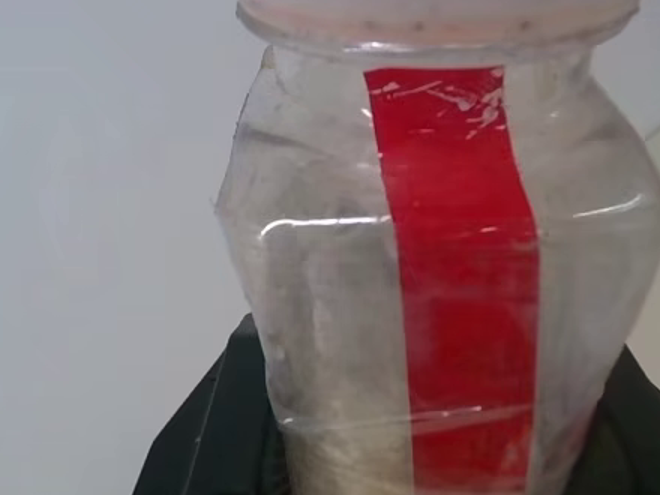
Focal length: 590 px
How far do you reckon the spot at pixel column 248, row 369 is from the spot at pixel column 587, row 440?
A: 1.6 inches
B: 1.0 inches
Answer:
A
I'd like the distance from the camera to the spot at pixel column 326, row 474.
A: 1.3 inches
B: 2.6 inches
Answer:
B
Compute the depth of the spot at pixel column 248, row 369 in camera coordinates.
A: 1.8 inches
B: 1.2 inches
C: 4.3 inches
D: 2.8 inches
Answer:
D
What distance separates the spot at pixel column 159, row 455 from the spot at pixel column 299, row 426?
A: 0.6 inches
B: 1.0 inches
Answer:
A
